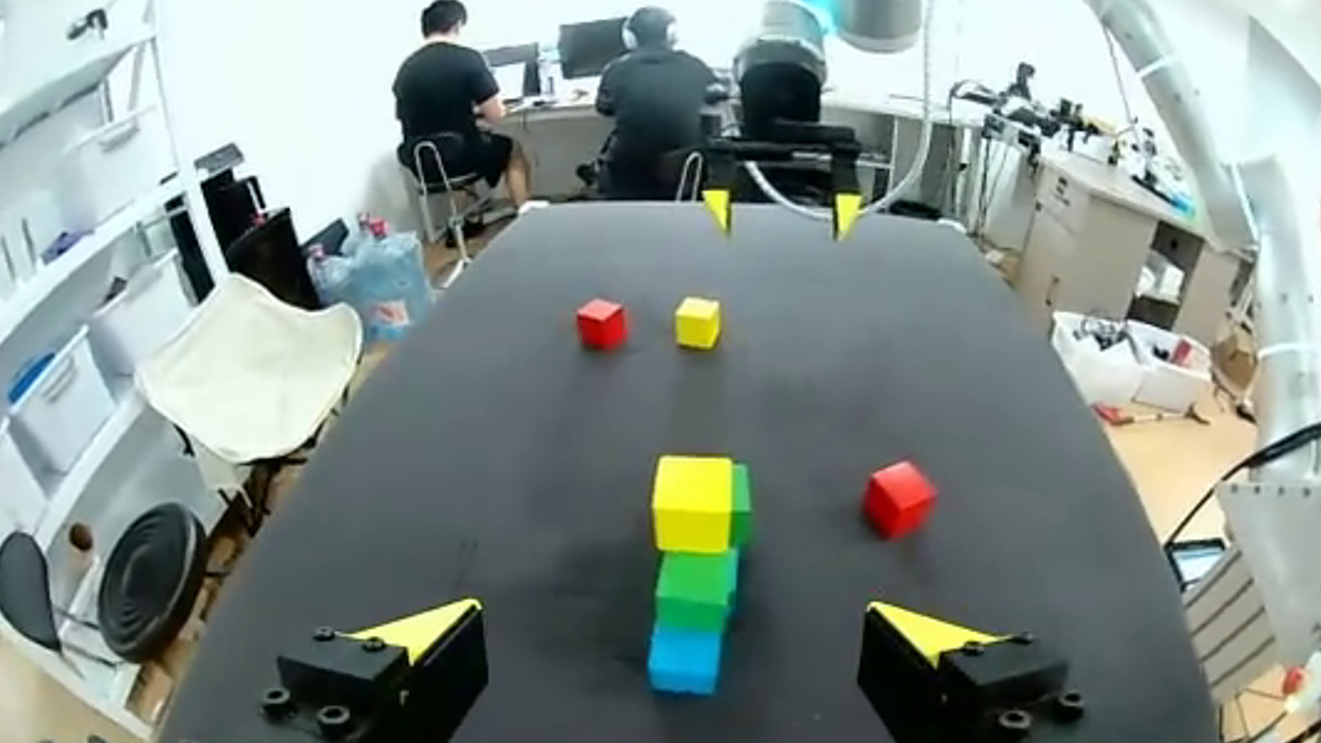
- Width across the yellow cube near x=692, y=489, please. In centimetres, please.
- 3 centimetres
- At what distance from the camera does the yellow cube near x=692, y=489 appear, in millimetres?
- 218 millimetres
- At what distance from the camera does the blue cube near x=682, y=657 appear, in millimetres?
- 217 millimetres
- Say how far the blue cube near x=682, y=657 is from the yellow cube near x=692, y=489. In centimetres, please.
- 8 centimetres
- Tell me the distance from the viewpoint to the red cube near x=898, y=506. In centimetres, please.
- 28 centimetres
